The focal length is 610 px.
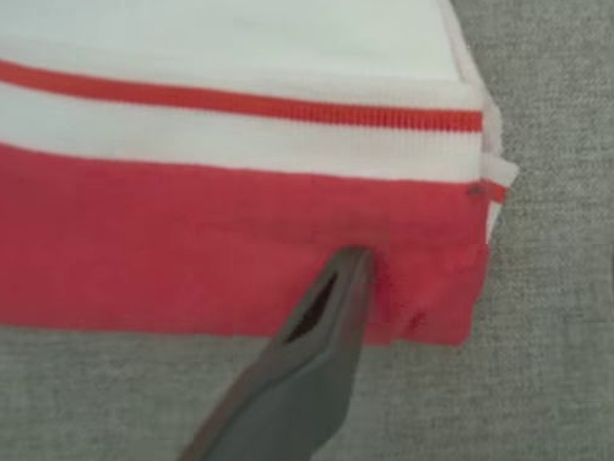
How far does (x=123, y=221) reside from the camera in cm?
11.9

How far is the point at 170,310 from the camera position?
0.400 ft

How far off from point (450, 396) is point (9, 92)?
0.319 feet

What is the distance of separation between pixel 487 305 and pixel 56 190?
80 millimetres

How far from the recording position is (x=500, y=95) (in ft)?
0.386

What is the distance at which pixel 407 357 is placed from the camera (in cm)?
11.6

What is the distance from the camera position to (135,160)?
0.115 m

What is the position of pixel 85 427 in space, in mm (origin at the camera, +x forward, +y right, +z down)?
(126, -40, 36)

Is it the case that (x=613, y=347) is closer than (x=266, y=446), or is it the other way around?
(x=266, y=446)

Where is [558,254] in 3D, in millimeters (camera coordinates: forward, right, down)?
(112, 49, 5)

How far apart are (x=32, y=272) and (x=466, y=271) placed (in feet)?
0.257

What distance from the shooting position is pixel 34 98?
12.1cm

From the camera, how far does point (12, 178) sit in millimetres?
121

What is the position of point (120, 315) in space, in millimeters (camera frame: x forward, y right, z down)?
(124, -33, 16)

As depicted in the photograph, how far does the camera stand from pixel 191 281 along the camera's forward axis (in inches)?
4.70

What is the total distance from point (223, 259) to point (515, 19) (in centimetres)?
7.5

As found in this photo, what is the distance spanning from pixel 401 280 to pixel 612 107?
0.187 feet

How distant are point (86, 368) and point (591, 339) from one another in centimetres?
9.6

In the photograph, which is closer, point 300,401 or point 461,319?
point 300,401

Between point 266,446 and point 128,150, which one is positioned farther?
point 128,150

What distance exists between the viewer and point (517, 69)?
0.118m
